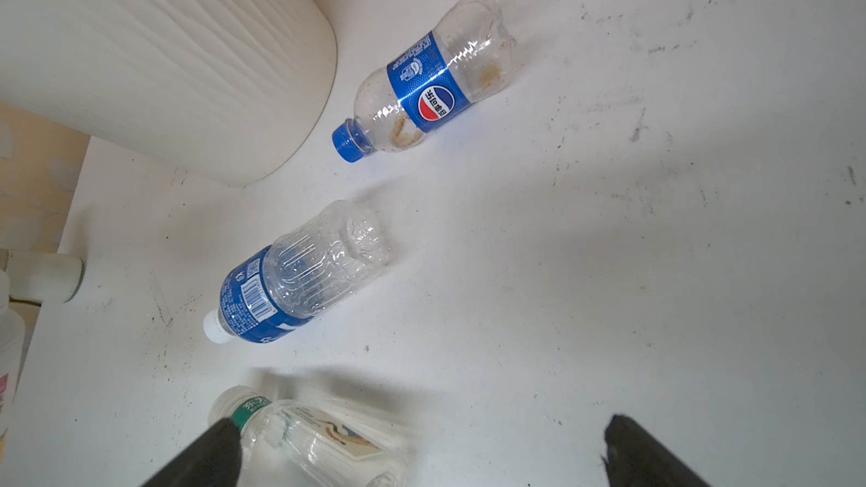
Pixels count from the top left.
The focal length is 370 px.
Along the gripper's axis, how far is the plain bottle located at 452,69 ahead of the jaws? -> 8.2 inches
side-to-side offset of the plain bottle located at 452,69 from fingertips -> Right: 0.9 inches
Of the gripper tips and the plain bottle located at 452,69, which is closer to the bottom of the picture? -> The gripper tips
